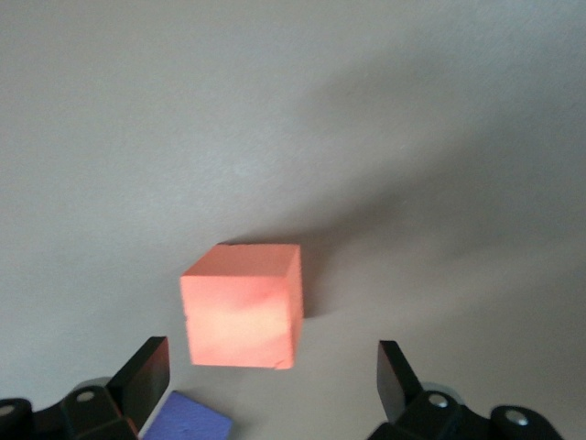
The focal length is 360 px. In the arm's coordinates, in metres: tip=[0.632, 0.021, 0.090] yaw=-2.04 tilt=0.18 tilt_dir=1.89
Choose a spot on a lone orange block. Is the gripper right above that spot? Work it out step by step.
Lone orange block: at (243, 305)
Spot straight below the gripper: (286, 318)
Offset right in the image ≈ -0.024 m
Offset up in the image ≈ 0.008 m
Image right, in the arm's axes = (cos(yaw), sin(yaw)) = (cos(-2.04), sin(-2.04)) = (-0.452, -0.892)
Image up, in the arm's axes = (-sin(yaw), cos(yaw)) = (0.892, -0.452)
Move = offset right × image right + offset up × image up = -0.024 × (-0.452, -0.892) + 0.008 × (0.892, -0.452) = (0.018, 0.018) m
New position = tip + move = (0.632, 0.021) + (0.018, 0.018) = (0.650, 0.039) m
Distance to move = √(0.018² + 0.018²) = 0.025 m
Lined up (within 0.02 m)? 0.025 ≥ 0.02, so no
